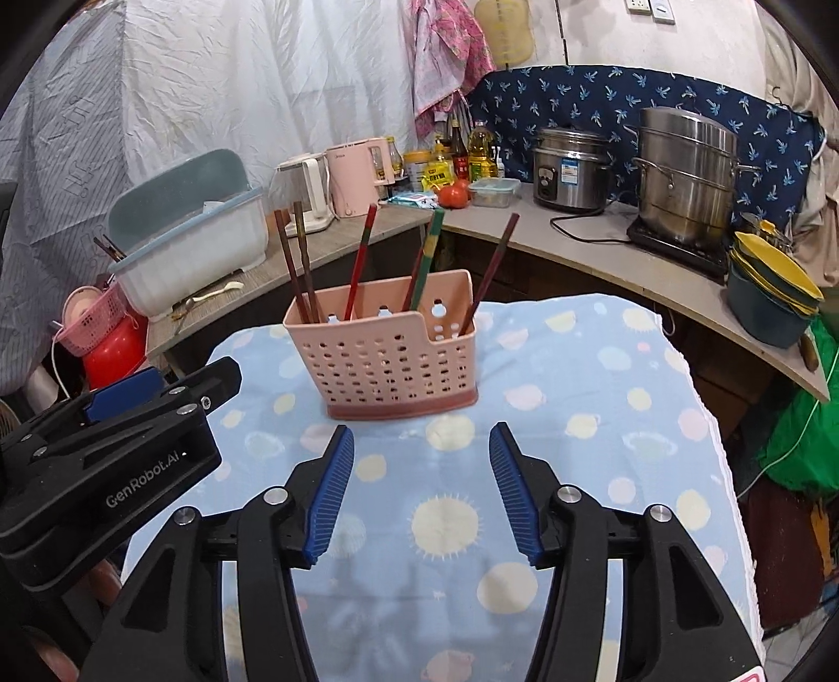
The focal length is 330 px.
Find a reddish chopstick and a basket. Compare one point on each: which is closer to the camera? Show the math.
Reddish chopstick: at (371, 211), depth ≈ 29.2 cm
Basket: at (374, 365), depth ≈ 32.9 cm
Comparison: 29.2 < 32.9
Closer to the camera: reddish chopstick
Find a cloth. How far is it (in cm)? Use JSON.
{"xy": [423, 588], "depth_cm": 22.9}
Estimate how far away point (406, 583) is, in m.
0.234
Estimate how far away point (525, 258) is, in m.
0.830
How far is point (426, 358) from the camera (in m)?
0.327
